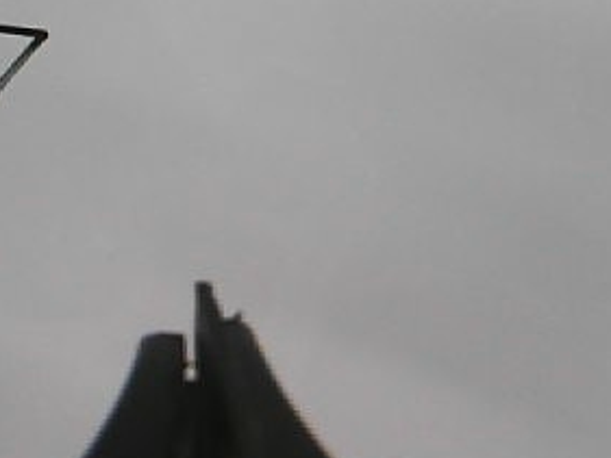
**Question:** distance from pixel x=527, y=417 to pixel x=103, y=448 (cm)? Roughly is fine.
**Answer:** Estimated: 28 cm.

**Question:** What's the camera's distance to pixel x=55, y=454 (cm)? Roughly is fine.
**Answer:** 42 cm.

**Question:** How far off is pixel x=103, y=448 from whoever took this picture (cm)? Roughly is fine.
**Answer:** Depth: 9 cm.

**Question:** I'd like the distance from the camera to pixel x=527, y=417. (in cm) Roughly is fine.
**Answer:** About 35 cm from the camera.

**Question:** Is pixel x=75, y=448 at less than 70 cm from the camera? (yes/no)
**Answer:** yes

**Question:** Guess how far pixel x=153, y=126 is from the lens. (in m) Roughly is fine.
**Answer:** The camera is 0.38 m from pixel x=153, y=126.

